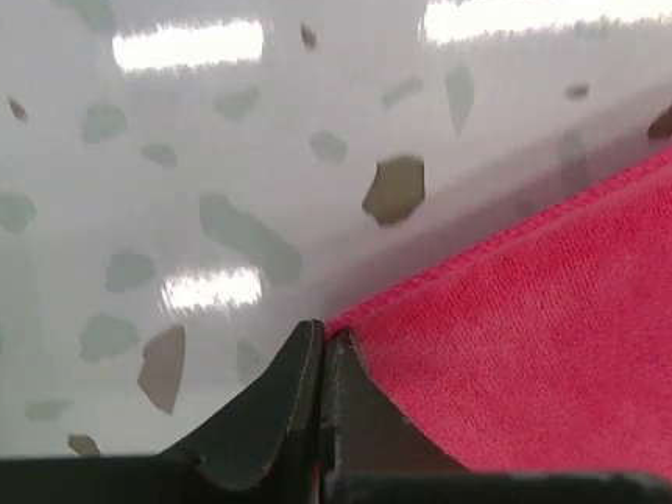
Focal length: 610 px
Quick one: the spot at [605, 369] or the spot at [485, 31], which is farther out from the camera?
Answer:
The spot at [605, 369]
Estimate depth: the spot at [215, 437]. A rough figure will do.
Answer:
3 inches
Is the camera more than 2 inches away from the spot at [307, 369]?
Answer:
Yes
